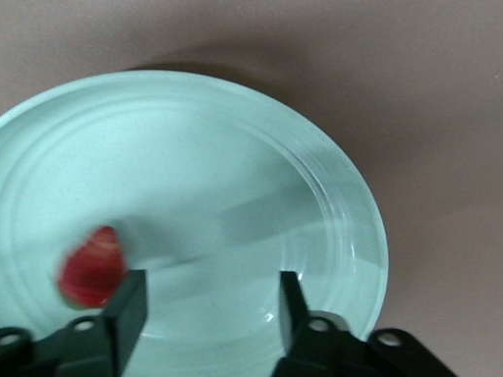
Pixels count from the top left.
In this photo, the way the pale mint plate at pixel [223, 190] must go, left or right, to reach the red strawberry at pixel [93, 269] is left.
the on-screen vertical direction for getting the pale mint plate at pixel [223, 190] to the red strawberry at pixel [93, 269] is down
